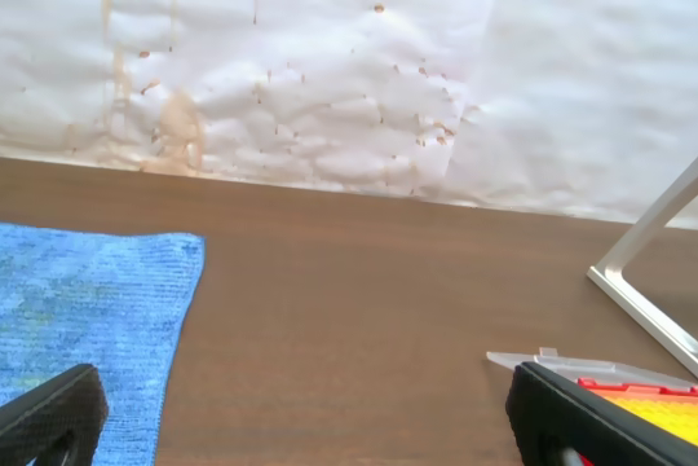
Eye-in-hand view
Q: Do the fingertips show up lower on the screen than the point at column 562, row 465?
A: No
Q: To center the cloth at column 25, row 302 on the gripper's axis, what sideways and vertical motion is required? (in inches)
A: 9.3 inches left, 5.0 inches down
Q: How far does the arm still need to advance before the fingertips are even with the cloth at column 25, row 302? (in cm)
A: About 19.5 centimeters
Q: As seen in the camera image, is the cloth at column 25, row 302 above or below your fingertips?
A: Above
